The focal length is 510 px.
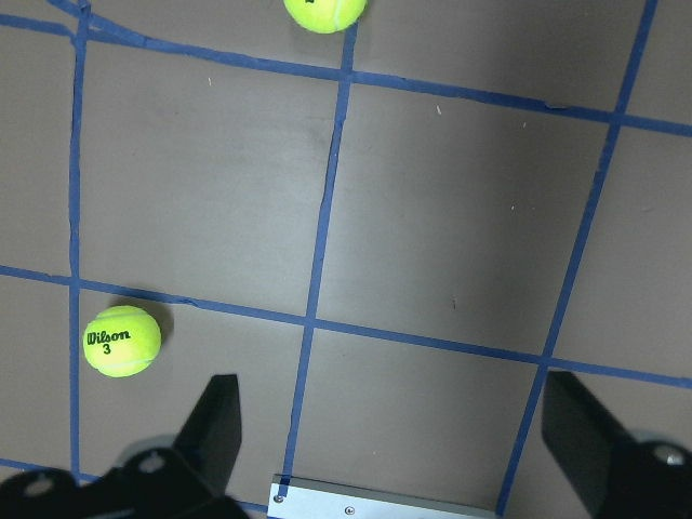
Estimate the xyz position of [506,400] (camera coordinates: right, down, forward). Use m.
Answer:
(0.157, 0.148, 0.522)

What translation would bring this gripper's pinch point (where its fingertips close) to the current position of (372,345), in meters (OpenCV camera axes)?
(0.007, 0.050, 0.353)

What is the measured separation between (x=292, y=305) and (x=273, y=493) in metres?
0.22

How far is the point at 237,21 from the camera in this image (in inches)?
16.95

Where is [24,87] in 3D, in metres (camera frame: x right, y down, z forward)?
(-0.298, -0.154, 0.454)

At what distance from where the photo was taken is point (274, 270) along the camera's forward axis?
0.49 meters

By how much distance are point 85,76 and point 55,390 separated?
13.04 inches

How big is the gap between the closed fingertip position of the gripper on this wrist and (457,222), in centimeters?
33.2

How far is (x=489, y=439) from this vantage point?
53.7 cm

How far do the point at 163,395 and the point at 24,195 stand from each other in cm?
24.3

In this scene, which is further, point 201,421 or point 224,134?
point 224,134

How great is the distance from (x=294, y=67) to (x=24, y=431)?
495mm

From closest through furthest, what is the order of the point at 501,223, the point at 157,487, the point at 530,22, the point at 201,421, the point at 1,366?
1. the point at 157,487
2. the point at 201,421
3. the point at 530,22
4. the point at 501,223
5. the point at 1,366

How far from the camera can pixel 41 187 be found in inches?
18.90

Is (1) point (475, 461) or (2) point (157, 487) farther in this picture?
(1) point (475, 461)

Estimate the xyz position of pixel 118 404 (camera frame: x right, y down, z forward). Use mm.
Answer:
(-255, 160, 546)

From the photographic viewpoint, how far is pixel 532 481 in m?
0.55

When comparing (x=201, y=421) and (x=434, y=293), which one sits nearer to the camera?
(x=201, y=421)

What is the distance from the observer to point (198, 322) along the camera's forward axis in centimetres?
51.4

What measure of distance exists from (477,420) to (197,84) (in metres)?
0.43

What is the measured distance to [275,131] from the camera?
0.46m

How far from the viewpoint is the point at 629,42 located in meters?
0.42

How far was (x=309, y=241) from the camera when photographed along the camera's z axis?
1.586ft

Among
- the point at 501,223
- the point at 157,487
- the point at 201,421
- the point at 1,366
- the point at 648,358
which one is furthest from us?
the point at 1,366

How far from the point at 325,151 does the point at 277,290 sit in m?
0.14

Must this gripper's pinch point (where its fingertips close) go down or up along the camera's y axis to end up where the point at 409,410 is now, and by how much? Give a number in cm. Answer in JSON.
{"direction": "down", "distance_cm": 12.2}

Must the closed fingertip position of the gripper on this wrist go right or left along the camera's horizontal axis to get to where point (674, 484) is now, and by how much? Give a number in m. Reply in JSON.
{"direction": "right", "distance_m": 0.045}
